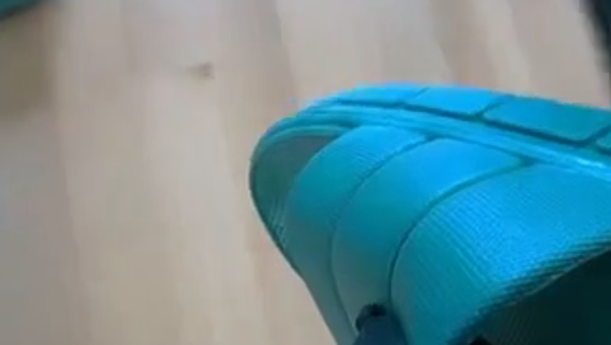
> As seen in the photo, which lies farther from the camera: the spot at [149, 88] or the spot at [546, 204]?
The spot at [149, 88], I'd say.
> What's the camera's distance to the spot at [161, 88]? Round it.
The spot at [161, 88] sits about 0.38 metres away.
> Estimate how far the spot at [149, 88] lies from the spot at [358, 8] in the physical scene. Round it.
roughly 0.14 metres
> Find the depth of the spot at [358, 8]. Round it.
The camera is 0.39 metres from the spot at [358, 8].
